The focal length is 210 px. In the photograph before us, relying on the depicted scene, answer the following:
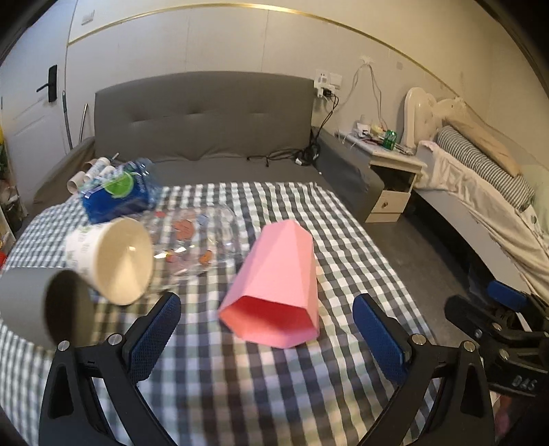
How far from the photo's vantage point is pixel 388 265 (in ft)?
0.753

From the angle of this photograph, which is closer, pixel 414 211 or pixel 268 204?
pixel 268 204

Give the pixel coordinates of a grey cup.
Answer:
(45, 308)

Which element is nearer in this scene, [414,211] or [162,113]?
[162,113]

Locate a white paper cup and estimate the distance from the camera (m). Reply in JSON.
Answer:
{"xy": [113, 260], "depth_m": 0.132}

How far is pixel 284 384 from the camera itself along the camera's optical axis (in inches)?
4.90

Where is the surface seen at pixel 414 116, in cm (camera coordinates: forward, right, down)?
(99.7, 100.1, -79.6)

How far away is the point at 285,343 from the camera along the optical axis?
14.8 centimetres

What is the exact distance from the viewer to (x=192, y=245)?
157mm

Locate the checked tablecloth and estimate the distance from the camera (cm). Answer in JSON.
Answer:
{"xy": [240, 377], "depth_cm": 12.6}

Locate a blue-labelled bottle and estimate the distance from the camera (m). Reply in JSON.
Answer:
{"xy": [120, 191], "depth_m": 0.212}

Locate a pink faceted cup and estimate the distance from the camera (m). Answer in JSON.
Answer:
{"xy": [278, 292], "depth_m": 0.119}

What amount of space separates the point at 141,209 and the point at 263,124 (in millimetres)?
861

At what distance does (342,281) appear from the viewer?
205 millimetres

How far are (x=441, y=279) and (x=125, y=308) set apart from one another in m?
1.370

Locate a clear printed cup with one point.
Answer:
(195,240)

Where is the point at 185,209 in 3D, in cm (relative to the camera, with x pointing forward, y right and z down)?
(17.1, -6.9, -2.1)

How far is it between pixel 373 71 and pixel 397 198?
83.2 cm

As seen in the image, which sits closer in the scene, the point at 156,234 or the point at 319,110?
the point at 156,234

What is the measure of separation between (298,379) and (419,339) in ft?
0.330

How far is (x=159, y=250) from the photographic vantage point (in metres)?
0.145

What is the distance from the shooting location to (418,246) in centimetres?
109.4

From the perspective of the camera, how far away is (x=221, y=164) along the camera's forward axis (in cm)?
89.7
